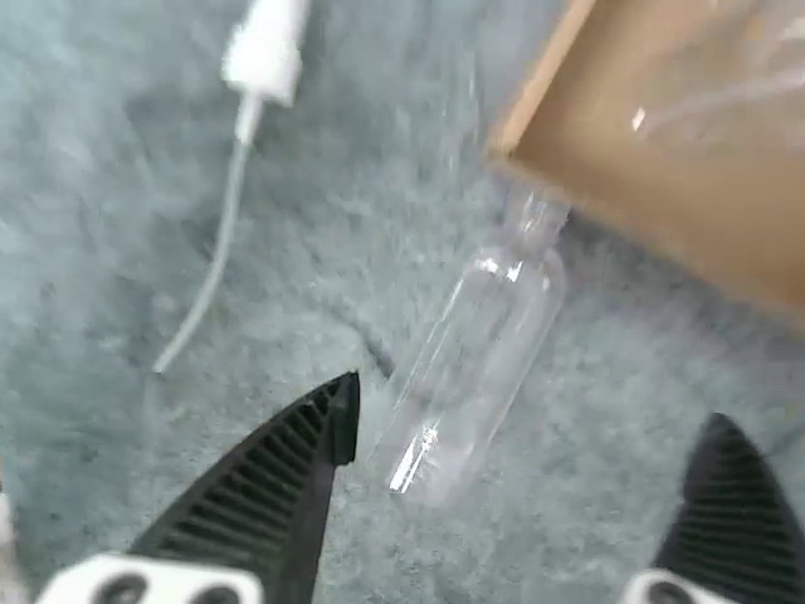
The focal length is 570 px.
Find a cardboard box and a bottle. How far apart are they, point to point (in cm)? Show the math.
Cardboard box: pixel (722, 214), depth ≈ 21.4 cm
Bottle: pixel (454, 393), depth ≈ 22.3 cm
Offset across the image ≈ 12.1 cm
Depth offset = 22.3 - 21.4 = 0.9 cm
Distance = √(offset across the image² + depth offset²) = √(12.1² + 0.9²) = 12.1 cm
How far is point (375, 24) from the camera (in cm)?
20.6
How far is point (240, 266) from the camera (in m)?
0.220
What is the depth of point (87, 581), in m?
0.073
